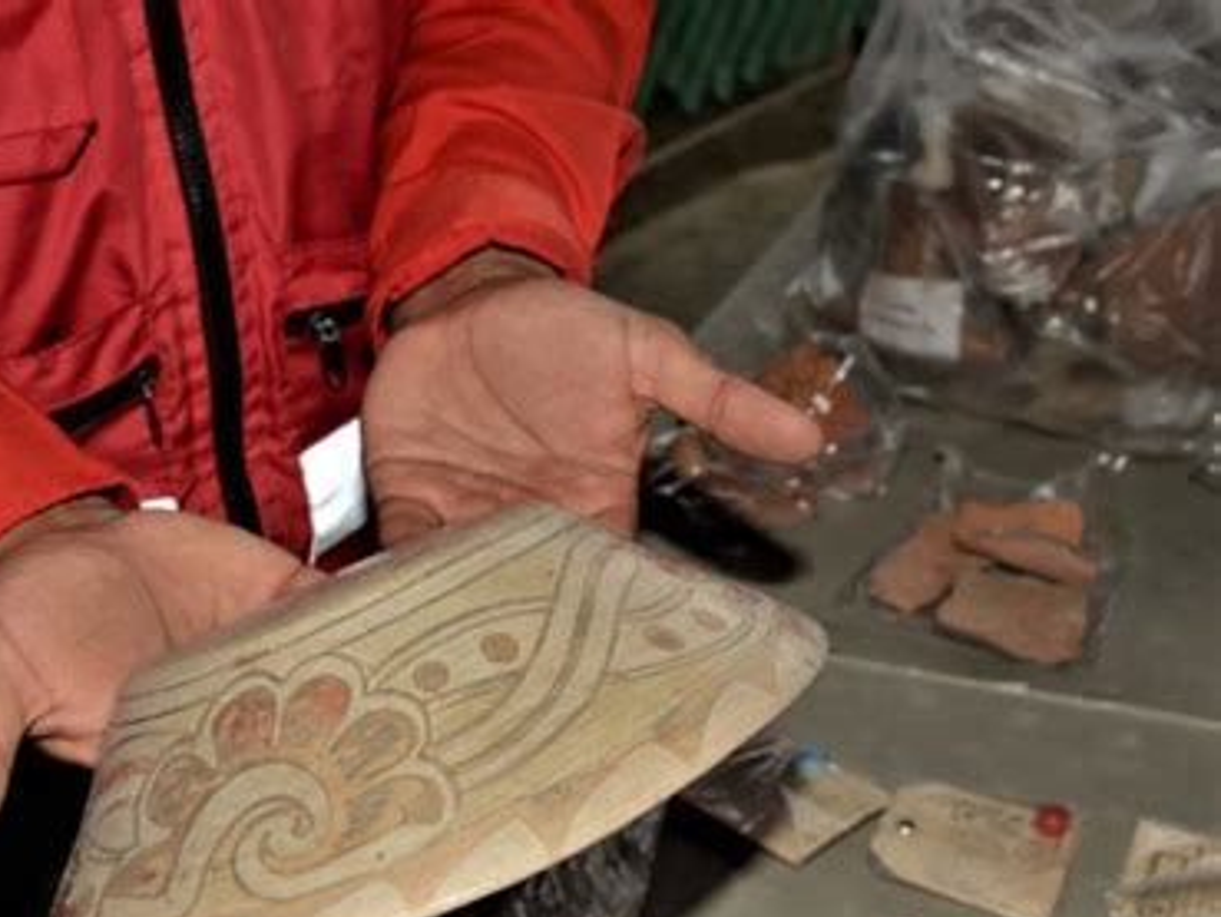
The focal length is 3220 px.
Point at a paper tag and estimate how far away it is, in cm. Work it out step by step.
Location: (977, 849)
Endpoints: (881, 825), (1067, 872)
Span in the image = sqrt((1067 - 881)^2 + (872 - 825)^2) = 192 px
Actual span: about 8.1 cm
Distance from the camera = focal length * actual span / span in the image = 3220 * 8.1 / 192 = 135.8 cm
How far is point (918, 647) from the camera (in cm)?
152.2
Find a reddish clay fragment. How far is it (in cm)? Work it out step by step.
Location: (1020, 617)
Endpoints: (944, 600), (1083, 630)
Span in the image = sqrt((1083 - 944)^2 + (630 - 600)^2) = 142 px
Actual span: about 6.7 cm
Distance from the camera = focal length * actual span / span in the image = 3220 * 6.7 / 142 = 151.9 cm
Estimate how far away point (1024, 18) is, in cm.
174.0
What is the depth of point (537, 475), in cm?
129.4
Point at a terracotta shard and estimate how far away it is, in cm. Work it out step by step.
Location: (405, 746)
Endpoints: (61, 898), (769, 600)
Span in the image = sqrt((769 - 61)^2 + (898 - 600)^2) = 768 px
Actual span: about 24.5 cm
Distance from the camera = focal length * actual span / span in the image = 3220 * 24.5 / 768 = 102.7 cm
